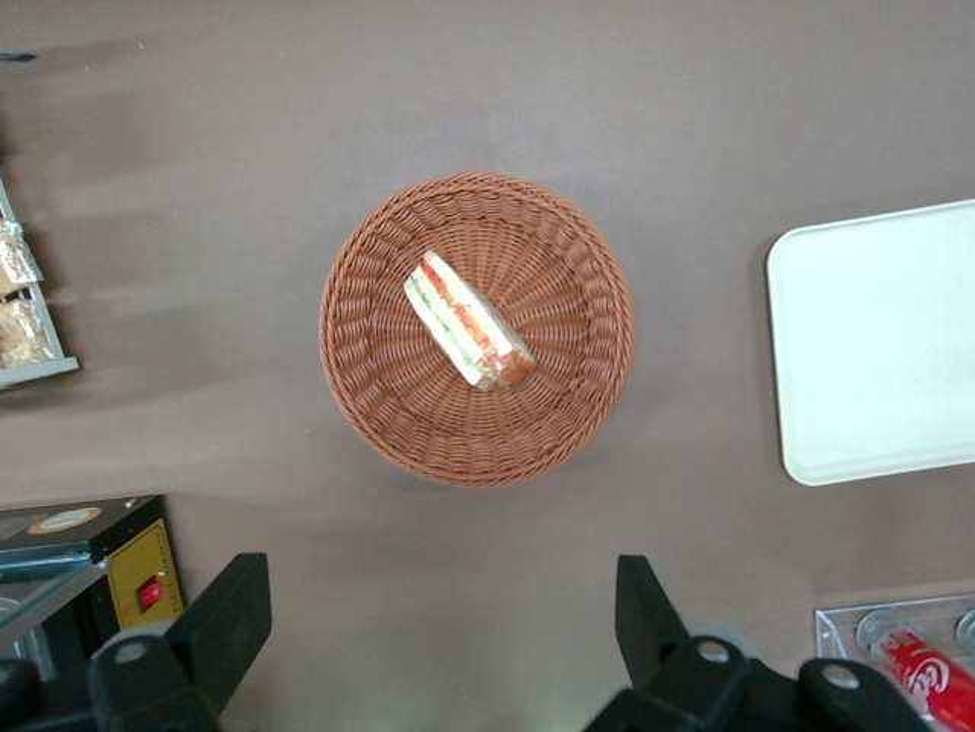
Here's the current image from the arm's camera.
Suppose you set the sandwich and the basket seen at (381, 382) one over the other. Which one could be fully concealed beneath the other, the basket seen at (381, 382) or the sandwich? The sandwich
A case fits the basket seen at (381, 382) snugly. Would there be room to spare if the sandwich were put in it instead? Yes
